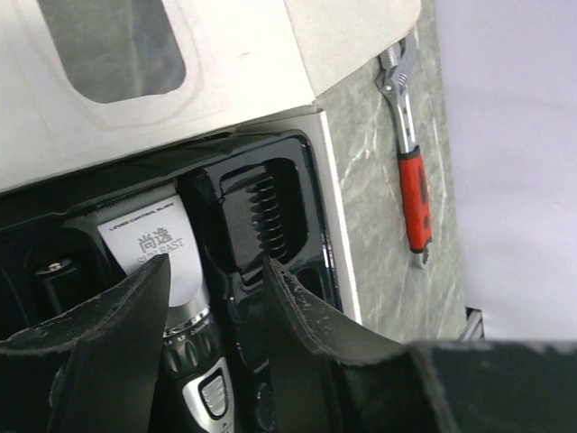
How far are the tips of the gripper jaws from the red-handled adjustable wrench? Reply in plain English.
The distance from the fingertips to the red-handled adjustable wrench is 30.3 cm.

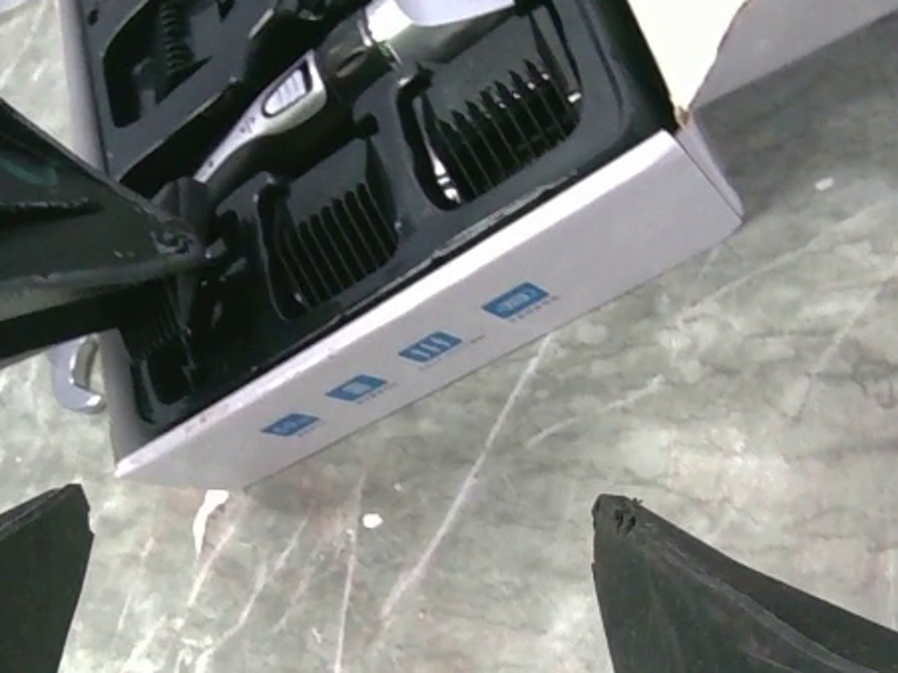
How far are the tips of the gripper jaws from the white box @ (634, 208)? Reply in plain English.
The distance from the fingertips to the white box @ (634, 208) is 11.6 cm.

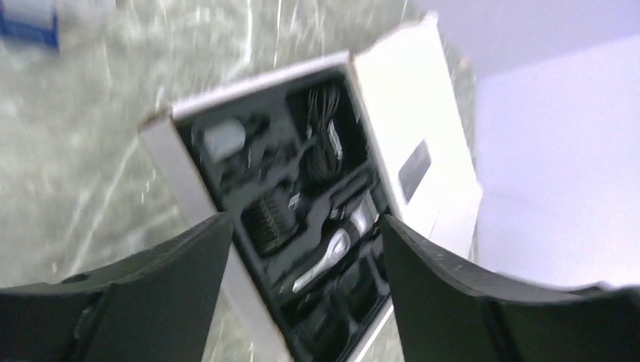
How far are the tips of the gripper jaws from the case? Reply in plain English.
The distance from the fingertips to the case is 12.2 cm.

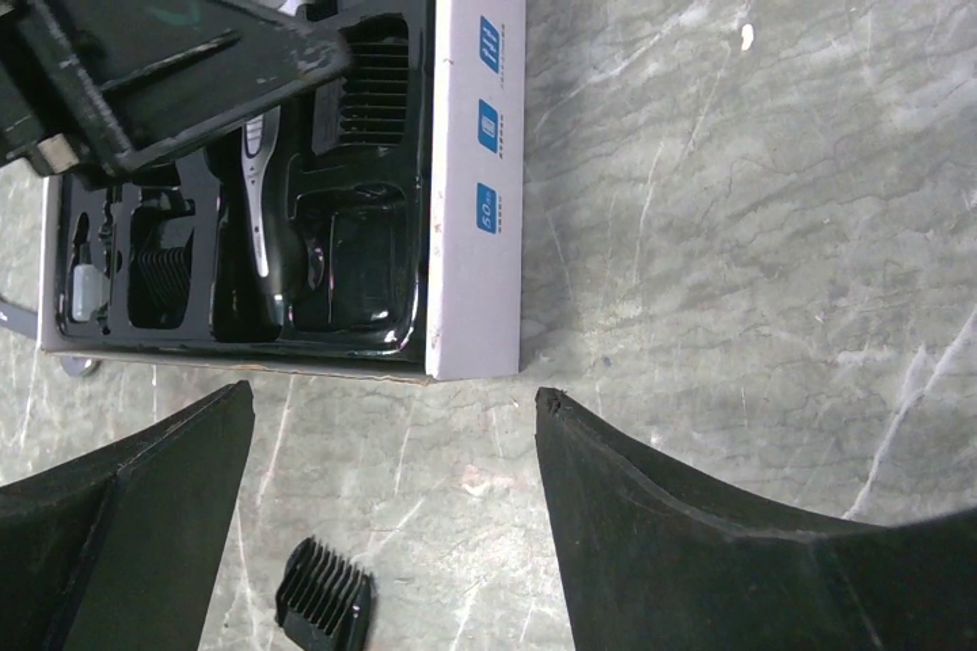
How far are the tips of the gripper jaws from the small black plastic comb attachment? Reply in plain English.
The distance from the fingertips to the small black plastic comb attachment is 17.0 cm.

